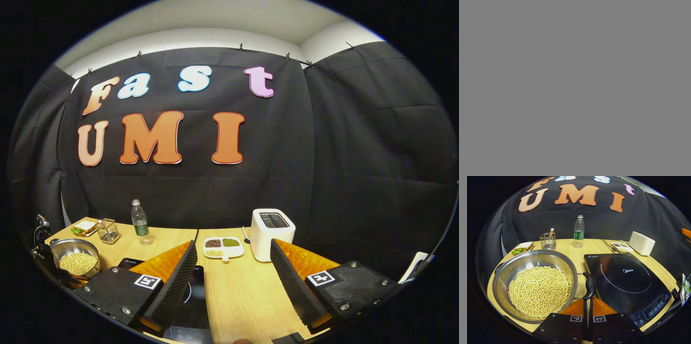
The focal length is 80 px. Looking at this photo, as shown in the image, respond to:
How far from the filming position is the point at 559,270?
255 millimetres

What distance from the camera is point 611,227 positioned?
0.657m

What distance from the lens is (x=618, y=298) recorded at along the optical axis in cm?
13.5

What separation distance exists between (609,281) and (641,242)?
18.88 inches

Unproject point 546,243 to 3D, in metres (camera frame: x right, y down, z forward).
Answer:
(-0.198, -0.112, 0.406)

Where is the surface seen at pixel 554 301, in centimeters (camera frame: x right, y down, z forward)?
(-6.8, 12.1, 15.8)

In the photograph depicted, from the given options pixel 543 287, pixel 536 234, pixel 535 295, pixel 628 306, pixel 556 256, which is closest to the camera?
pixel 628 306

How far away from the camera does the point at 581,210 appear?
1.746ft

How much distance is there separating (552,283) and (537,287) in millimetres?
52

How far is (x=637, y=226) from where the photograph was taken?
62.2cm

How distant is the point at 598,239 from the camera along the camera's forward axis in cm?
73.9

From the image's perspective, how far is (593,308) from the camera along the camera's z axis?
86 millimetres

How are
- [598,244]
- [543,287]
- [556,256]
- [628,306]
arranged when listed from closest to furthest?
[628,306], [543,287], [556,256], [598,244]

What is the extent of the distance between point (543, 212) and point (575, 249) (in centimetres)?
52.8

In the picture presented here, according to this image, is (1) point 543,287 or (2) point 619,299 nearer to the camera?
(2) point 619,299

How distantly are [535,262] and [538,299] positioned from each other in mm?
170

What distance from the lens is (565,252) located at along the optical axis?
416mm

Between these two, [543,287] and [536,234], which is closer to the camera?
[543,287]

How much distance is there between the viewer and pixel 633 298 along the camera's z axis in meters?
0.125

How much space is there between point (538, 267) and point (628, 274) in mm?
329

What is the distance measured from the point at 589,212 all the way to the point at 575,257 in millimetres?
524

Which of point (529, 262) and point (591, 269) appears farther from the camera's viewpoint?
point (529, 262)

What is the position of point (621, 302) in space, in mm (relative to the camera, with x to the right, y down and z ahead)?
(94, 111, 122)
